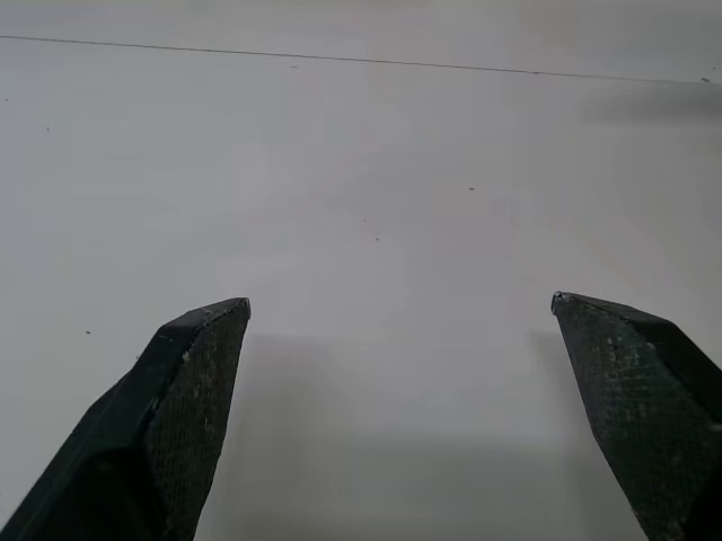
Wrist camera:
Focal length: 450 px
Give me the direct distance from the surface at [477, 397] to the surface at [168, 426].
~2.8 inches.

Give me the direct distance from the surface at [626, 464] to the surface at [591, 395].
~0.6 inches.

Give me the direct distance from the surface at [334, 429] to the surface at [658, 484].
~2.4 inches.

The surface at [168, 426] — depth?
~2.5 inches.

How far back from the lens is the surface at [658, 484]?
~2.6 inches.

